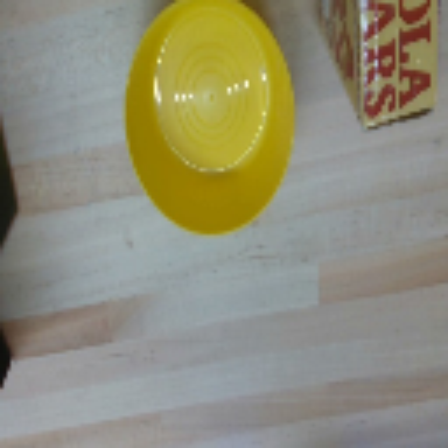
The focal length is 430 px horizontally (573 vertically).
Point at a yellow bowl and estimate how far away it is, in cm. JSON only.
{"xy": [218, 155], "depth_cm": 32.7}
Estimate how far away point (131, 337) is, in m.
0.384
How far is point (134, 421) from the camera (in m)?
0.417
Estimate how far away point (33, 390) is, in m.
0.403
